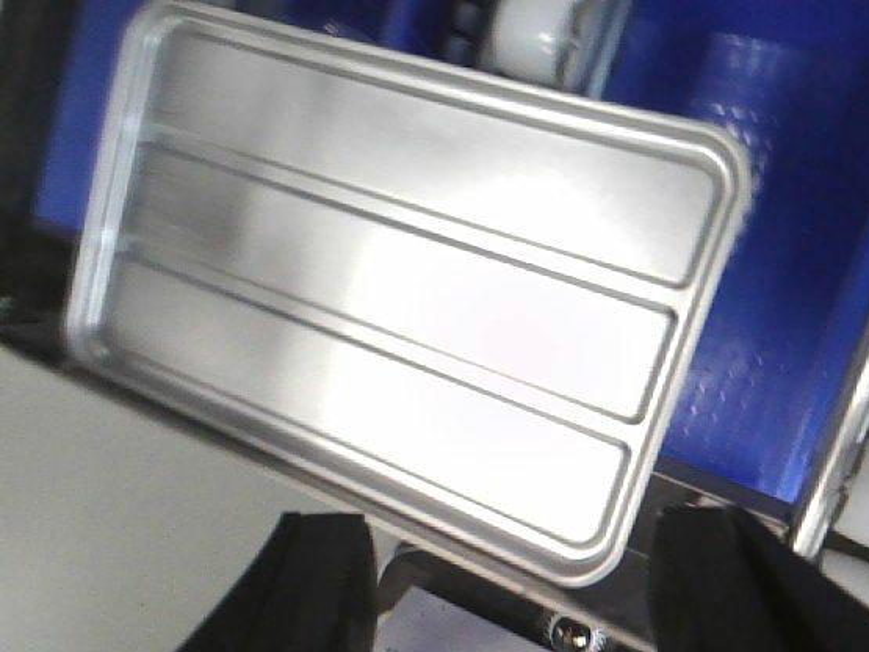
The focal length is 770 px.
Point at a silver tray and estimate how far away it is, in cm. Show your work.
Location: (426, 278)
Edges: (321, 477), (453, 68)
Size in pixels = √((453 − 321)² + (477 − 68)²) = 430 px
True size ≈ 14.0 cm
Depth = focal length × true size / size in pixels = 770 × 14.0 / 430 = 25.1 cm
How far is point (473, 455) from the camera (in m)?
0.246
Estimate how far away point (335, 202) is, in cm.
26.4
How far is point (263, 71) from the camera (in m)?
0.271
